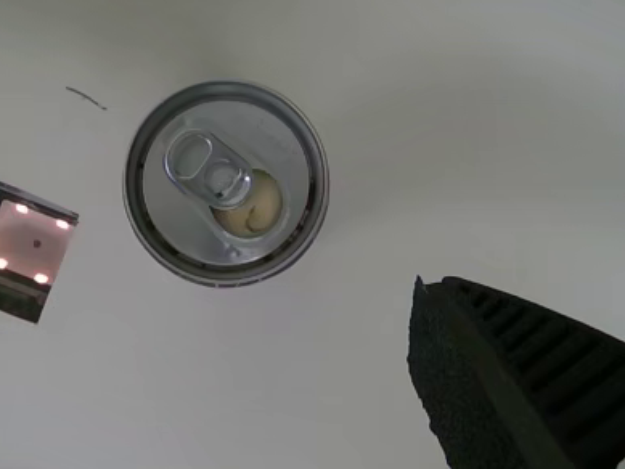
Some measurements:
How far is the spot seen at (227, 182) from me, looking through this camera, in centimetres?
Approximately 28.1 centimeters
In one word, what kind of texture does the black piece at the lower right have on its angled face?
Ribbed
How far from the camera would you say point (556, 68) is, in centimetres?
Approximately 34.1 centimeters
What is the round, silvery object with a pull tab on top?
It is an opened drink can seen from above.
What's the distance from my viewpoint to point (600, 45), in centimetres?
Approximately 34.5 centimeters
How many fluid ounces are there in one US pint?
There are 16 US fluid ounces in one US pint.
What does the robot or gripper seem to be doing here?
Possibly reaching for a drink can
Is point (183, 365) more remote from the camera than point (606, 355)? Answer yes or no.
Yes
